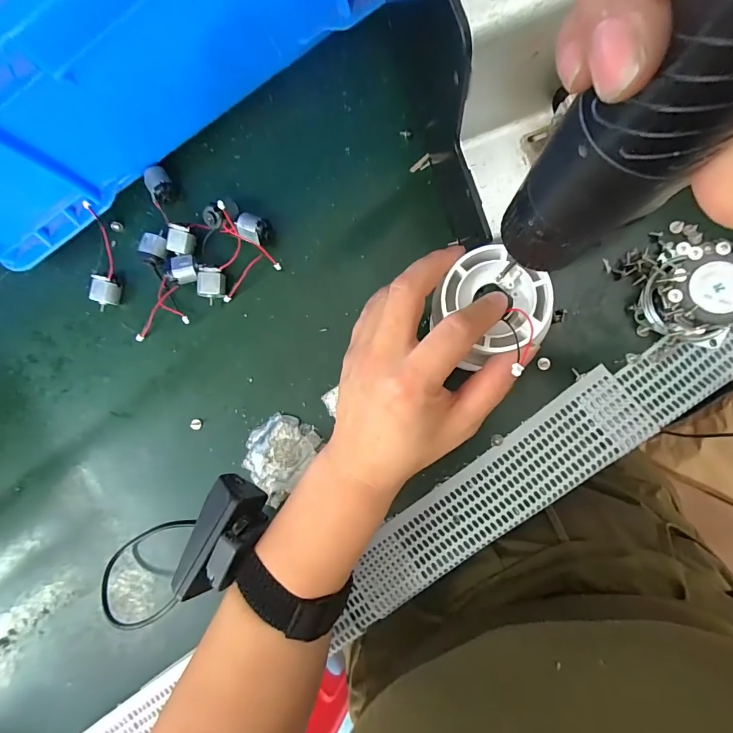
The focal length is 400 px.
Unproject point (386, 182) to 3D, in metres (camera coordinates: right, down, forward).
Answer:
(0.015, -0.137, 0.300)

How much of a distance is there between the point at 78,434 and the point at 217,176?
0.24 metres

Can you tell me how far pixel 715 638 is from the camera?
0.17 m

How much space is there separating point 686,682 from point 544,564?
13.7cm

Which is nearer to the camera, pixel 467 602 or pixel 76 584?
pixel 467 602

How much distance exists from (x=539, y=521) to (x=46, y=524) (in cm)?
41.8

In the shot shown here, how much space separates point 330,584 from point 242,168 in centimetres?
29.8

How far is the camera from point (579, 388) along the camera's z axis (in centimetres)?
27.3

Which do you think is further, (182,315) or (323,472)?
(182,315)

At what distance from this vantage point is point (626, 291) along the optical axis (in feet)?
0.90

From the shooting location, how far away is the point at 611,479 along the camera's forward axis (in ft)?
1.24

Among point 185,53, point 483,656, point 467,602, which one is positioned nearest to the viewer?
point 483,656

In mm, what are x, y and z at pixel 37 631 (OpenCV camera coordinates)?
(-270, 217, 331)

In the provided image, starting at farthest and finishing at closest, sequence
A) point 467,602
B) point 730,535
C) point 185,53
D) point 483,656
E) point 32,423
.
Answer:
point 730,535, point 32,423, point 467,602, point 185,53, point 483,656

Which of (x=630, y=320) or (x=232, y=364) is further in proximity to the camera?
(x=232, y=364)

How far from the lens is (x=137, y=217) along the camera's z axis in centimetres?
31.8

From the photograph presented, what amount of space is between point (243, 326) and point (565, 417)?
242mm

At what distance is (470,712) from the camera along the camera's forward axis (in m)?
0.16

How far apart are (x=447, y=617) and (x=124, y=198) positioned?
0.40m

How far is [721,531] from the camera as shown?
745mm

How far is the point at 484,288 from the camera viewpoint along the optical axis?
0.21 metres

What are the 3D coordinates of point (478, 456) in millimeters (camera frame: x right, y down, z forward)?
(78, 63, 281)

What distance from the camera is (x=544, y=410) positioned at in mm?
277
